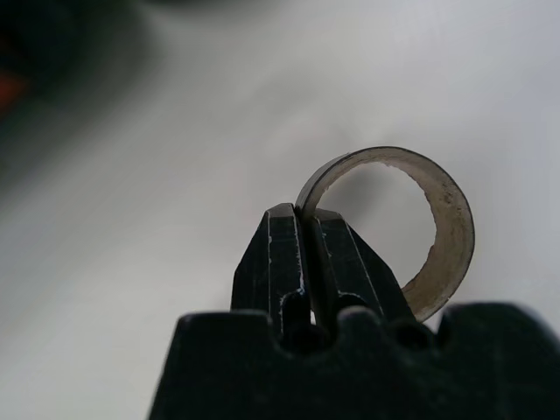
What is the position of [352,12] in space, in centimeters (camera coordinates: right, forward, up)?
(3.4, 15.2, 8.8)

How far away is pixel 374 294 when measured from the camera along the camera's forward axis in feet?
0.21

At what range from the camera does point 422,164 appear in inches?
4.83

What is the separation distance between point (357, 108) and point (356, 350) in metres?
0.11

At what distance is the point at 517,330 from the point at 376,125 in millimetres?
101

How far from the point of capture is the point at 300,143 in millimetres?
139

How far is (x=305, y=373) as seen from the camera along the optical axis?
50mm

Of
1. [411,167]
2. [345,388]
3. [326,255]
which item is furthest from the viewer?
[411,167]

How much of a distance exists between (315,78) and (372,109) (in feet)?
0.09

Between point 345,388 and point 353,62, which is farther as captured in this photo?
point 353,62

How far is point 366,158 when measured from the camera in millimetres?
125

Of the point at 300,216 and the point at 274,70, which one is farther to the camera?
the point at 274,70

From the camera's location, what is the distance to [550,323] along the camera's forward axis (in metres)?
0.12

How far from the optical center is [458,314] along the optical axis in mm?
61

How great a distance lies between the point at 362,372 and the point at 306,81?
0.401 ft

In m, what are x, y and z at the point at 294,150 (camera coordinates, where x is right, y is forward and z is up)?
(0.007, 0.139, 0.024)

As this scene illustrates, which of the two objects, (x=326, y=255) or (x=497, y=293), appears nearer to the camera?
(x=326, y=255)

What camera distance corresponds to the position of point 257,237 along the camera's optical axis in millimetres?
80

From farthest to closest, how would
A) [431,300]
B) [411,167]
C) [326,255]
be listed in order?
[411,167]
[431,300]
[326,255]

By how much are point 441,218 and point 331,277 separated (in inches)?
2.77

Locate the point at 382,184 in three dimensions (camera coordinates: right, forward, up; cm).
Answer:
(4.0, 13.0, 1.0)

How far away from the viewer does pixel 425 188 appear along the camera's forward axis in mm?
124

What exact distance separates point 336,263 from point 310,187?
0.06m
